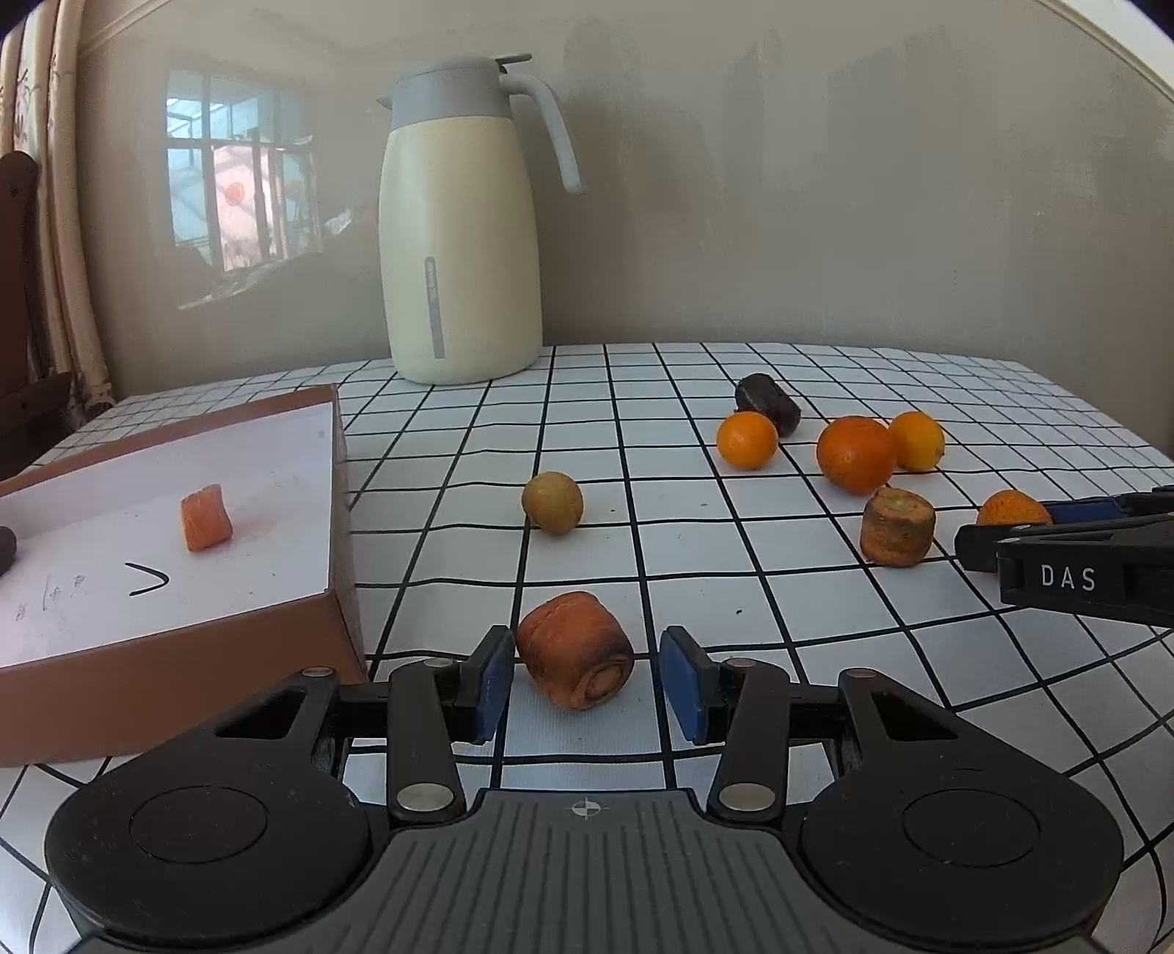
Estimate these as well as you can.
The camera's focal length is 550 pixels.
Determine the physical width of the carrot chunk. Tell me briefly.
=> It's about 2.9 cm across.
What's the depth of the cream thermos jug in this frame? Tell me briefly.
=> It's 36.4 cm away.
I'd like to know which is nearer the camera: the brown box or the carrot chunk. Tell me briefly.
=> I'd say the carrot chunk.
